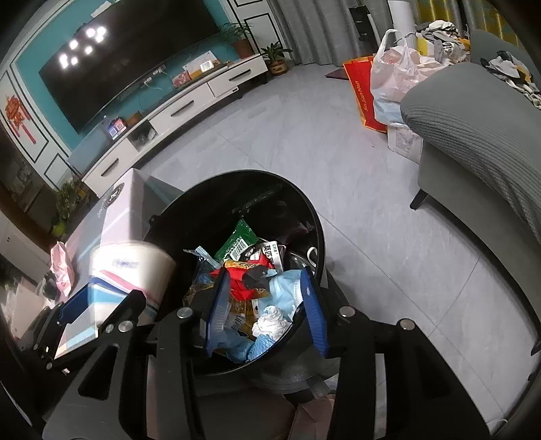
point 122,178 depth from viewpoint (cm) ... 46.0
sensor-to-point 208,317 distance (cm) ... 7.7
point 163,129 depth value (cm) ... 154.2
